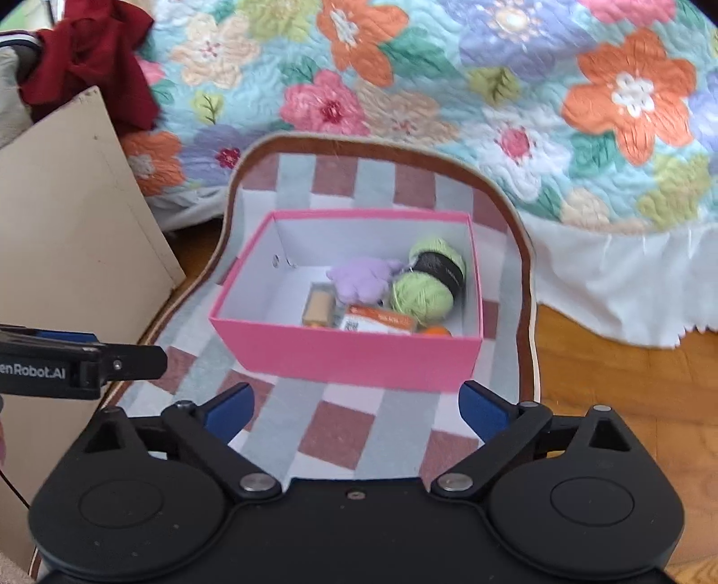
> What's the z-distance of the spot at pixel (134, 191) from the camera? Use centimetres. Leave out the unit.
42.1
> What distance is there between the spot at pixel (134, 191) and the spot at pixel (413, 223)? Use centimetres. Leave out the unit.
43.8
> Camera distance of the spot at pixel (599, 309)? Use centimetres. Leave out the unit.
37.7
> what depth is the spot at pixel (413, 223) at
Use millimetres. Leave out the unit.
443
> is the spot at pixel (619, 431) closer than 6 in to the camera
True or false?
True
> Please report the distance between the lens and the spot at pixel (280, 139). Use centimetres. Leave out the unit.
50.0
